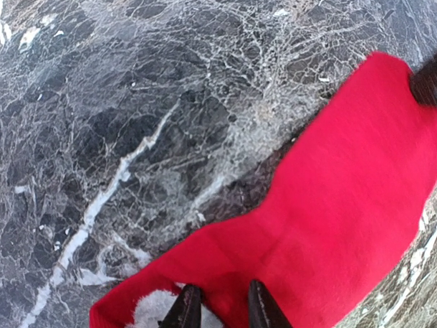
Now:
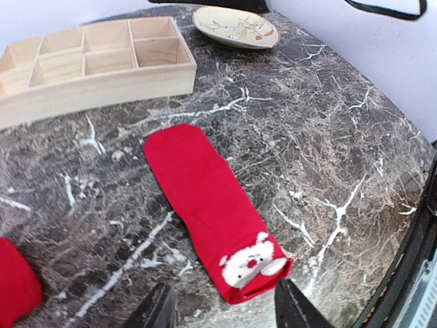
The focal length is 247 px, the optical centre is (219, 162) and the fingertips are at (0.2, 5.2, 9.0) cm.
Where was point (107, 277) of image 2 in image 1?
[32, 295]
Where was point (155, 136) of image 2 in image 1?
out of view
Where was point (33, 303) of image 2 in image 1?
out of view
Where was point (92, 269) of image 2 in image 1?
[9, 279]
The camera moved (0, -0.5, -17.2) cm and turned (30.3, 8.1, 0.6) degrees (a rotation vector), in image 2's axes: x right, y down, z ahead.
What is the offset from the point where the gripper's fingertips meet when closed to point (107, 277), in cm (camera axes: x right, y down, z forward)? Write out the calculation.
Match in image 1: (32, 295)
Lens distortion: too large to triangulate
Depth by eye ≈ 20.1 cm
Right of the camera ≈ -10.6 cm
Down from the camera ≈ 10.9 cm
From the fingertips = (right, down, depth) − fingertips = (-10.6, 10.9, 20.1) − (0.2, 5.2, 9.0) = (-10.8, 5.7, 11.1) cm
Would the fingertips close on that exact spot? no
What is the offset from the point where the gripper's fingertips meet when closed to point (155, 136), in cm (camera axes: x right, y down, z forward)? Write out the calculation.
Match in image 1: out of view, so can't triangulate
Depth by eye ≈ 29.4 cm
Right of the camera = (x − centre x) × depth ÷ focal length = (155 − 219) × 29.4 ÷ 247 = -7.6 cm
Down from the camera = (y − centre y) × depth ÷ focal length = (136 − 162) × 29.4 ÷ 247 = -3.1 cm
From the fingertips = (right, down, depth) − fingertips = (-7.6, -3.1, 29.4) − (0.2, 5.2, 9.0) = (-7.8, -8.3, 20.4) cm
Would the fingertips close on that exact spot? no
